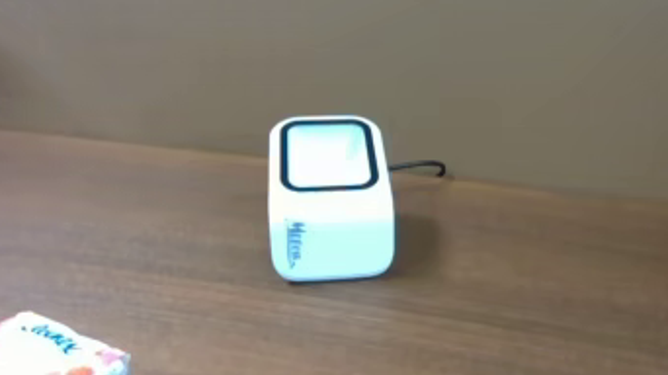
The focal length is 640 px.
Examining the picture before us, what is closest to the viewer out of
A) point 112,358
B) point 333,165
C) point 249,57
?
point 112,358

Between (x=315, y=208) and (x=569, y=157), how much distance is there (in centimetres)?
27.4

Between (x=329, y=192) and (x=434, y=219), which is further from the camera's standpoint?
(x=434, y=219)

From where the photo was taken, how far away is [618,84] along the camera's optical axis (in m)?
0.539

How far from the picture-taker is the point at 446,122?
0.613m

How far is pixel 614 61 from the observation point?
0.533m

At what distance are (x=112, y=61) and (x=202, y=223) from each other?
0.252m

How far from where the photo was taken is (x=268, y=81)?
0.660m

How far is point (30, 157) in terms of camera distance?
2.343 ft

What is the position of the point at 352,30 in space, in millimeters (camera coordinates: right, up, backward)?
(19, 149, -607)

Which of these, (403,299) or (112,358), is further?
(403,299)

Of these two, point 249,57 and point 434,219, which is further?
point 249,57

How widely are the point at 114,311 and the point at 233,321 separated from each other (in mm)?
83

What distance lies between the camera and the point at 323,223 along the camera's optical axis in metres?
0.452

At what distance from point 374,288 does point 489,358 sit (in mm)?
107

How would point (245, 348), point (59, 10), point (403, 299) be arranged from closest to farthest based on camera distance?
point (245, 348)
point (403, 299)
point (59, 10)

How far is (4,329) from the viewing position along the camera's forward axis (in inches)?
9.77

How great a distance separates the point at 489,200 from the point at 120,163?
1.254 feet

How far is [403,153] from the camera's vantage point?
642mm

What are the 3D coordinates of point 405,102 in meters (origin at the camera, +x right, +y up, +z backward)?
(0.071, 0.083, -0.619)

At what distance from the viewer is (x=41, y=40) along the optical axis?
2.407 feet

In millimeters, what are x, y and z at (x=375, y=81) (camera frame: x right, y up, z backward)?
(43, 103, -620)

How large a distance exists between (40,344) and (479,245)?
348 mm
